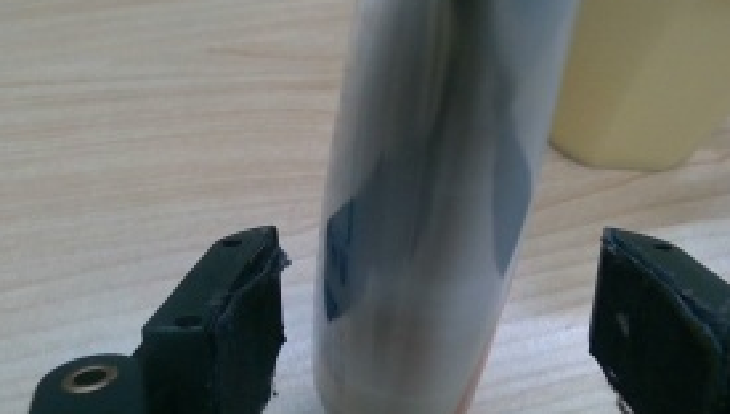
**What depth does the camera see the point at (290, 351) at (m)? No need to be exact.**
approximately 0.17 meters

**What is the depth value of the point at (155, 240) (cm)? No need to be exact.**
approximately 19 centimeters

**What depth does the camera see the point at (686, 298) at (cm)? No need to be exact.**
approximately 8 centimeters

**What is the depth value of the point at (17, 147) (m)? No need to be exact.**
approximately 0.21 meters

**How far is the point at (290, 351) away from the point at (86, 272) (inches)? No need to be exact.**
approximately 3 inches

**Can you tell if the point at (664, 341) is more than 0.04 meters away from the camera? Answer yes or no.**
yes

